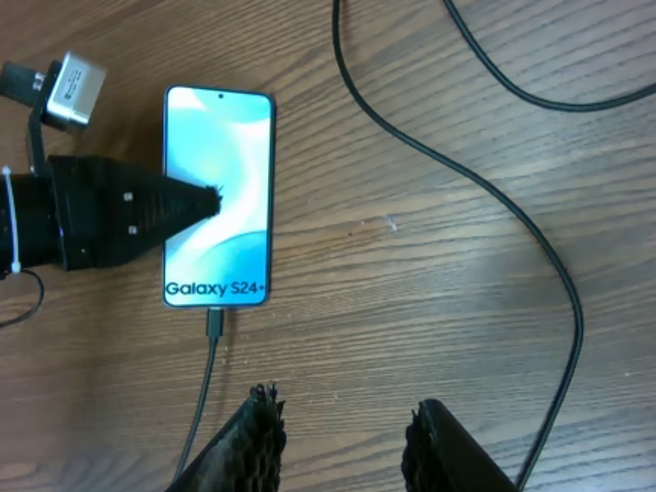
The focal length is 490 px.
What depth would a depth sensor at the camera report for point [299, 471]? Answer in mm. Just the number.
385
What depth would a depth sensor at the camera report for point [449, 365]? Answer in mm. Just the number.
334
What depth would a depth sensor at the camera report for the charger @ [208, 370]? Answer in mm. Just the number.
404
What depth would a depth sensor at the camera report for point [412, 382]? Answer in mm. Just the number.
344
What depth would a depth sensor at the camera report for point [426, 171]? Answer in mm. Just the number.
330
